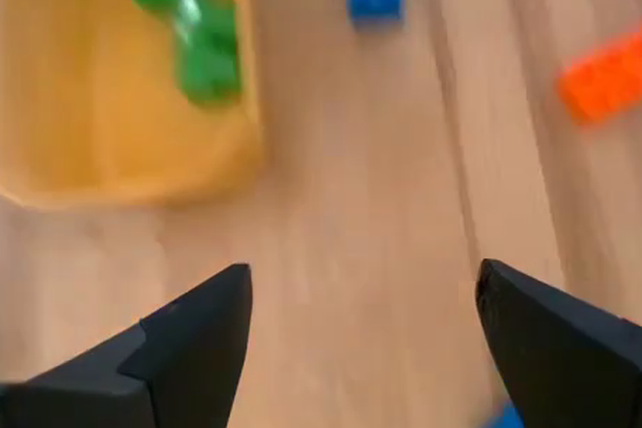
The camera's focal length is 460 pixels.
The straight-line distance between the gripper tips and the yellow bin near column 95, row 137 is 0.266m.
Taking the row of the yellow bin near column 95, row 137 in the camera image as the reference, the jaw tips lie below it.
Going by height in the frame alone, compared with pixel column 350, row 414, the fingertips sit higher.
